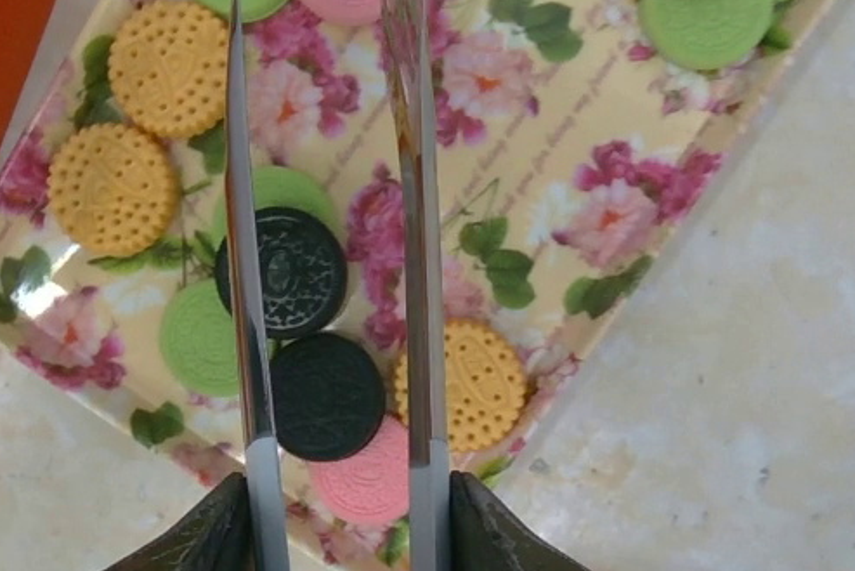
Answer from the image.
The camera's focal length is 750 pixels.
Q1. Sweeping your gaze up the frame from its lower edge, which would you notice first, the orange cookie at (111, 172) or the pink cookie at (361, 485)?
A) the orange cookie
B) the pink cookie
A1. B) the pink cookie

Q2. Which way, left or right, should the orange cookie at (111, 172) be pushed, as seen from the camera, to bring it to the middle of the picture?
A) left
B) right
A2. B) right

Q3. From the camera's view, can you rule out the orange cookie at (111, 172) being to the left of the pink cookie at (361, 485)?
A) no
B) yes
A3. A) no

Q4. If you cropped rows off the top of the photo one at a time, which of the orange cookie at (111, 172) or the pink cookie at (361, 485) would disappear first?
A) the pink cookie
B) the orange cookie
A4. B) the orange cookie

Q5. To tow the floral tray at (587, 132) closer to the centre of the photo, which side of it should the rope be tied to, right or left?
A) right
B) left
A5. B) left

